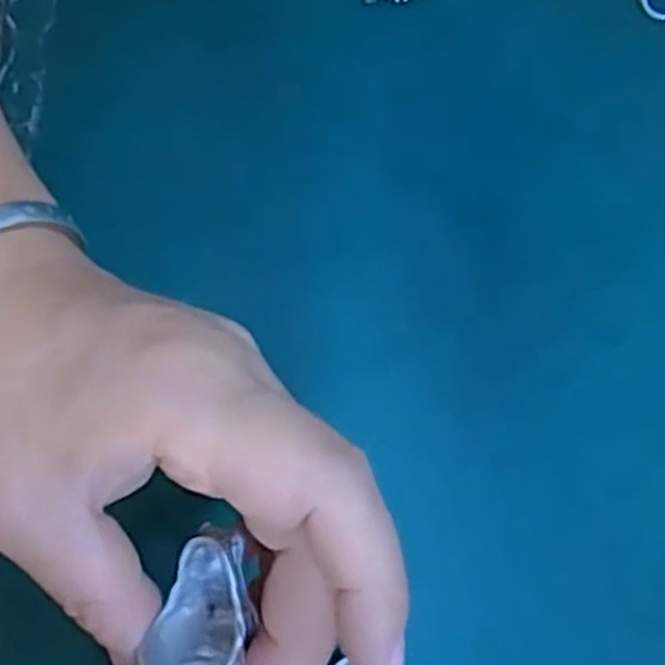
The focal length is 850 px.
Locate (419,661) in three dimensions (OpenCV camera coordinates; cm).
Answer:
(2.7, 10.5, 28.6)

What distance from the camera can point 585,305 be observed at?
30.1cm

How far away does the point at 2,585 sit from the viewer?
276 millimetres

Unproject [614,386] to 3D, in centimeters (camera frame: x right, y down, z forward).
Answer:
(9.5, 1.8, 29.7)

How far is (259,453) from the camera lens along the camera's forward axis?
6.43 inches

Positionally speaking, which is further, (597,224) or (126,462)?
(597,224)

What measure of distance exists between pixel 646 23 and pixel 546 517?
18.5 centimetres

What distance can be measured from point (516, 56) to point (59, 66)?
0.169m

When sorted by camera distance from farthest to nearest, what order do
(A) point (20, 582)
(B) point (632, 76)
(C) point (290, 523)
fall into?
(B) point (632, 76) → (A) point (20, 582) → (C) point (290, 523)

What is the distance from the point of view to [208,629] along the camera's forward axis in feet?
0.677

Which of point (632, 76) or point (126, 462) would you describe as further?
point (632, 76)

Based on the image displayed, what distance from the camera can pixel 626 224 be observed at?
30.5 cm

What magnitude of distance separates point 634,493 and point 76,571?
0.188m

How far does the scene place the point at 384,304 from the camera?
11.72 inches

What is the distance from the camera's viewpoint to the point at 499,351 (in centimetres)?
29.9

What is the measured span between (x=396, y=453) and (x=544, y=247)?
0.089 m

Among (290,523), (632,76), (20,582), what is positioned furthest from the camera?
(632,76)

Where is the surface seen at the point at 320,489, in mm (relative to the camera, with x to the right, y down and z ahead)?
(-2, 29, 162)

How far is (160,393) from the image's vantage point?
0.544 feet

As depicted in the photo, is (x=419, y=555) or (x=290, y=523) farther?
(x=419, y=555)

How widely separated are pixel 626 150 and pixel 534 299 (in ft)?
0.217

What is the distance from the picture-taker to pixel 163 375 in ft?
0.549

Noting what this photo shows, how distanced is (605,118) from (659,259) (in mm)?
55
